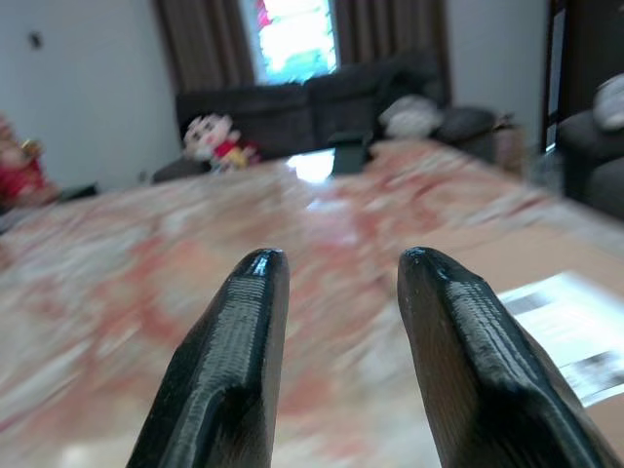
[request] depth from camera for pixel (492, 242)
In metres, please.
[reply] Approximately 0.393 metres.
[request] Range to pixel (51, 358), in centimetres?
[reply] Depth: 34.4 centimetres.
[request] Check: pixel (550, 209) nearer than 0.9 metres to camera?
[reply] yes
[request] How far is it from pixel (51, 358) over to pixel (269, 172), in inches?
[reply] About 23.1 inches.
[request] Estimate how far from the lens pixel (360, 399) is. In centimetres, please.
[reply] About 24.5 centimetres from the camera.
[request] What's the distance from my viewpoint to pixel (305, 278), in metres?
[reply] Looks like 0.392 metres.
